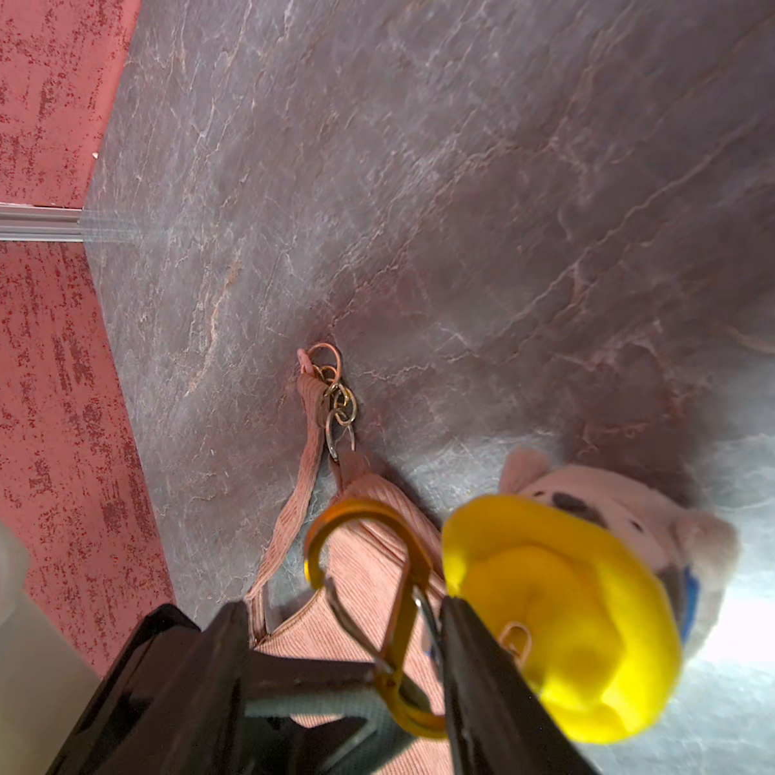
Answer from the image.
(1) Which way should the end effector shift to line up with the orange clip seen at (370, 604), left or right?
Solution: Right.
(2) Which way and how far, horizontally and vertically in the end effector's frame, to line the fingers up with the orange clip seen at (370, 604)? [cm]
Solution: Right: 1.8 centimeters and down: 13.9 centimeters.
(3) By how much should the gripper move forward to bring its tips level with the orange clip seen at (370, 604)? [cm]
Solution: Roughly 11.3 centimeters.
